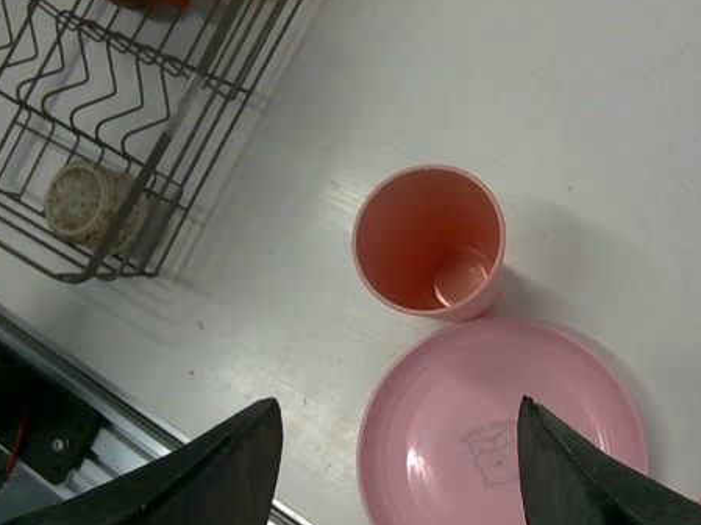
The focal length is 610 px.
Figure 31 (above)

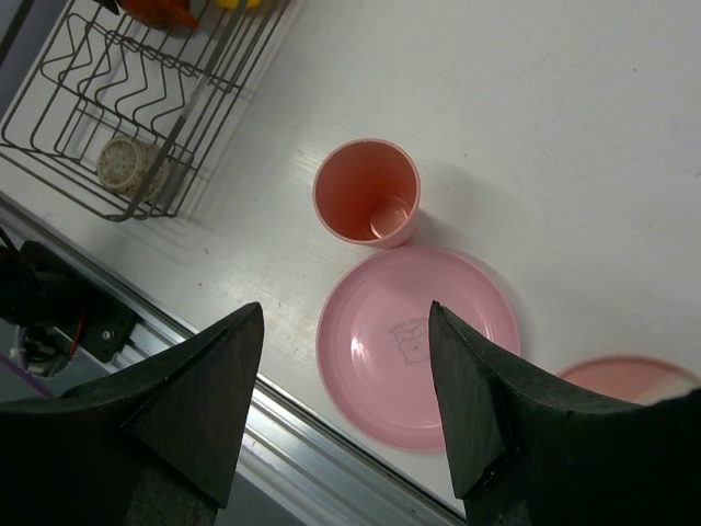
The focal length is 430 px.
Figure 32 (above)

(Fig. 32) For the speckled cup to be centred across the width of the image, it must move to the right.
